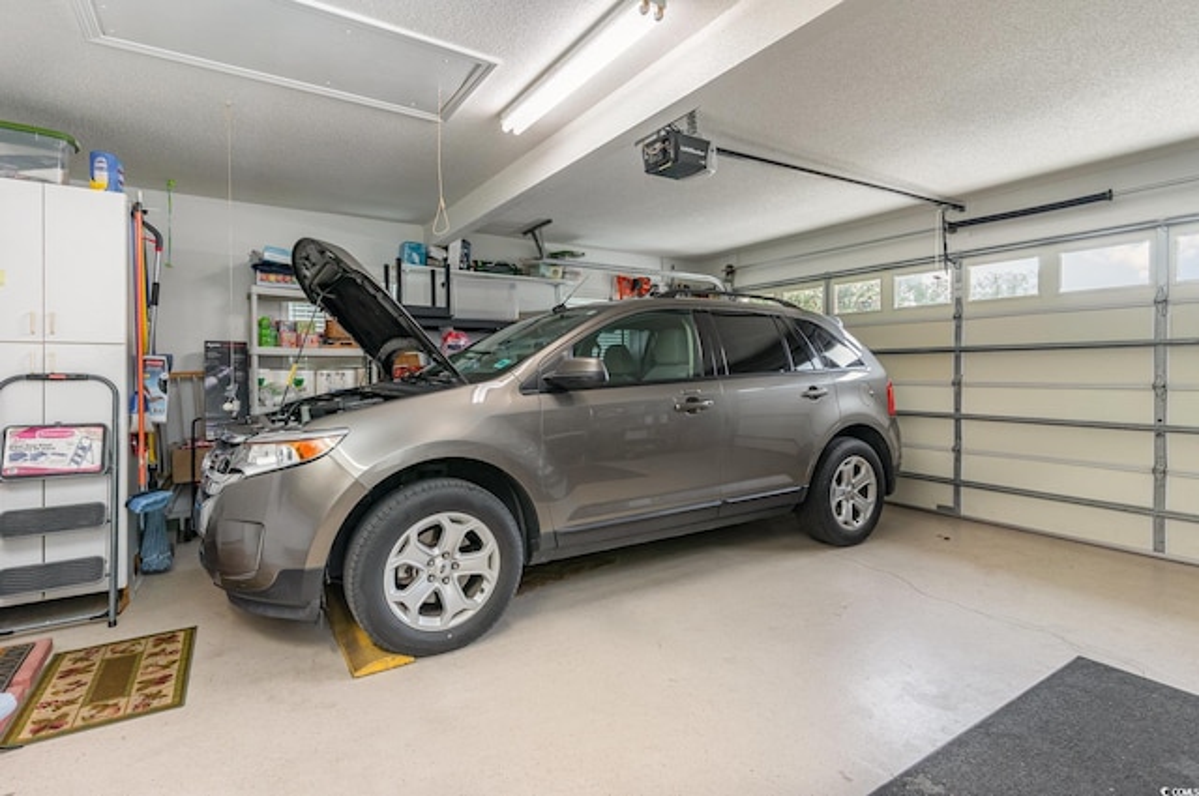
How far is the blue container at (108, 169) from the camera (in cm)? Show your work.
Edge pixels: (106, 152), (106, 191)
Actual size: about 20.3 cm
Size in the image = 191 - 152 = 39 px
Focal length: about 570 px
Distance from the camera = focal length * actual size / size in the image = 570 * 20.3 / 39 = 296.7 cm
